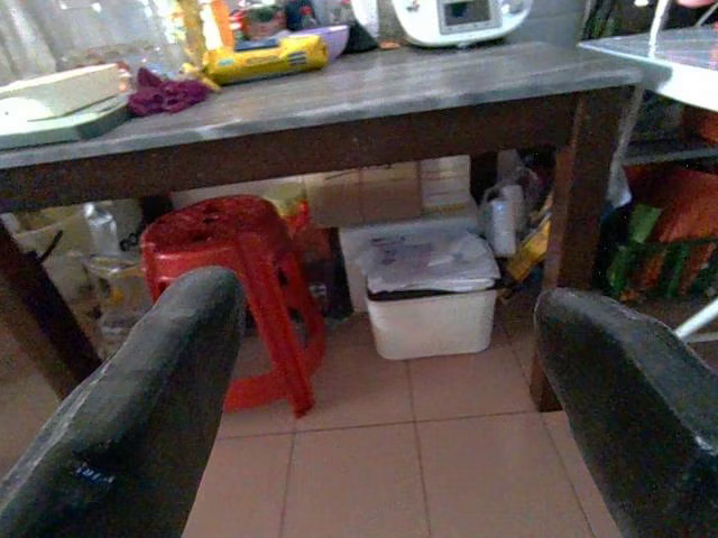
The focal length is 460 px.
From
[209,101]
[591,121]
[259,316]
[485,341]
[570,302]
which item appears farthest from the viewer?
[485,341]

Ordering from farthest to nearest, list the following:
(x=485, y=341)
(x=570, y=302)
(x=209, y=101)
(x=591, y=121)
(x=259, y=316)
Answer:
1. (x=485, y=341)
2. (x=259, y=316)
3. (x=209, y=101)
4. (x=591, y=121)
5. (x=570, y=302)

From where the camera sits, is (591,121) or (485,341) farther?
(485,341)

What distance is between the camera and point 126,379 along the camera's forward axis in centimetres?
6.3

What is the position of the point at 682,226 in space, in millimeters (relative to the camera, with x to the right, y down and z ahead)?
(763, -97, 1079)

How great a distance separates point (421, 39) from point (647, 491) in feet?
3.194

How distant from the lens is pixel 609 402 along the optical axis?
76 millimetres

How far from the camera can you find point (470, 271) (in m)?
1.031

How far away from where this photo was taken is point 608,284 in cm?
117.9

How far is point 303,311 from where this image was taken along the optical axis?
1.216 metres

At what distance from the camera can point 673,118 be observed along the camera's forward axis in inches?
42.95

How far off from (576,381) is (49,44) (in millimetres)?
1460

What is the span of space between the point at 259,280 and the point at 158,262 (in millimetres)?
200

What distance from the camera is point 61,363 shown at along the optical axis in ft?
3.059

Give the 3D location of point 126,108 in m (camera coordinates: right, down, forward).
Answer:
(-0.393, -0.264, 0.747)

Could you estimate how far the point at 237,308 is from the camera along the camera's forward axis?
0.313 ft

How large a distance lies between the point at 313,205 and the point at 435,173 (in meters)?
0.331

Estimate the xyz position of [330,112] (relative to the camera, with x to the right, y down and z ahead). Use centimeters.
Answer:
(-4.4, -20.4, 59.6)

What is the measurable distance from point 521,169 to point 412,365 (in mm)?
593

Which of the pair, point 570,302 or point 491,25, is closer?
point 570,302

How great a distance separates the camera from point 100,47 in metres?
1.136

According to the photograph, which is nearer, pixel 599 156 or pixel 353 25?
pixel 599 156

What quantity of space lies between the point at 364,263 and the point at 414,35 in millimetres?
510
